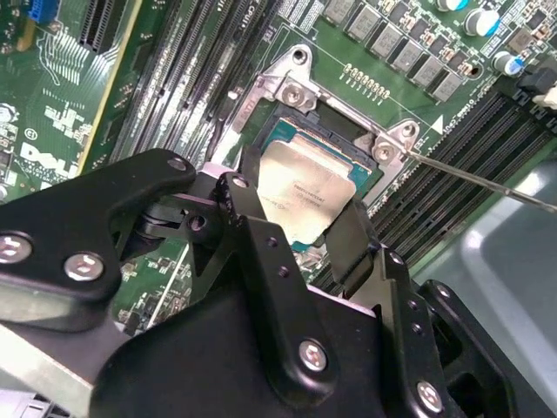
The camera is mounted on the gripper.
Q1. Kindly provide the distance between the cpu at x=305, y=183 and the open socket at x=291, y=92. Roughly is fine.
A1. 0.04 m

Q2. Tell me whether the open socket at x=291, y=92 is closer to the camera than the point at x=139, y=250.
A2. no

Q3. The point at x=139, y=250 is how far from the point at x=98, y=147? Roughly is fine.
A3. 0.05 m

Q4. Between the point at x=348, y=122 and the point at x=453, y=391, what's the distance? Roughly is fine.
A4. 0.10 m

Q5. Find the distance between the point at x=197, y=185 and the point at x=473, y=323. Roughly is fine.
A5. 0.10 m

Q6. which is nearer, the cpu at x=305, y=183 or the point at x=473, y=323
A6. the point at x=473, y=323

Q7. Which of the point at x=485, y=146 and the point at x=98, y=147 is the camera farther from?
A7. the point at x=485, y=146

